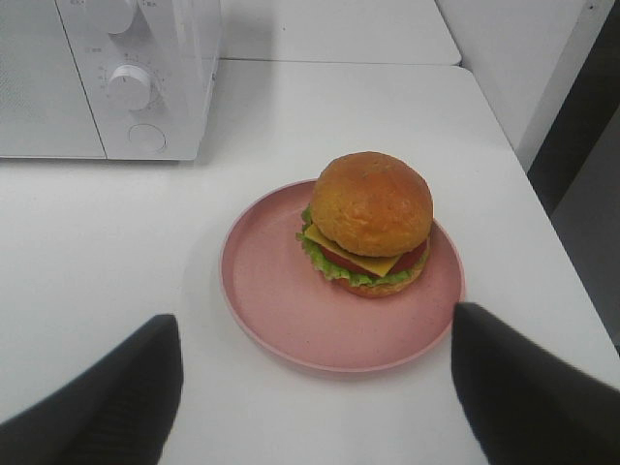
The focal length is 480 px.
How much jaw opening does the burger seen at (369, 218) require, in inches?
4.2 inches.
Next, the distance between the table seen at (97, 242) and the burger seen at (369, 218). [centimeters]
25.1 centimeters.
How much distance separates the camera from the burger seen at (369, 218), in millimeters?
350 millimeters.
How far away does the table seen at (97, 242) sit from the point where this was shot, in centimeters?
43.8 centimeters.
